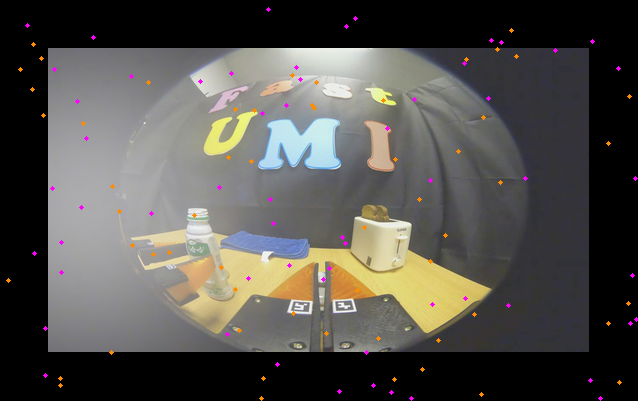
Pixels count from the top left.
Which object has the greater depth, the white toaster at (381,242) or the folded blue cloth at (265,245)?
folded blue cloth
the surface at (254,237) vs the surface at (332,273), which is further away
surface at (254,237)
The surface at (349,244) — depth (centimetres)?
57.5
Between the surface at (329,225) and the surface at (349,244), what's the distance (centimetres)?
14.0
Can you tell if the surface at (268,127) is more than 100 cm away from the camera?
no
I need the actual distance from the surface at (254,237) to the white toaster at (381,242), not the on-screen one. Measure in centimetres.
49.0
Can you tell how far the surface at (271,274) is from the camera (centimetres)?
29.9
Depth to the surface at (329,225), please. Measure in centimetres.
57.1
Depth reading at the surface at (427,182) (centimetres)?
50.7
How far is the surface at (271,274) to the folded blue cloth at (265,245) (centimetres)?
17.1
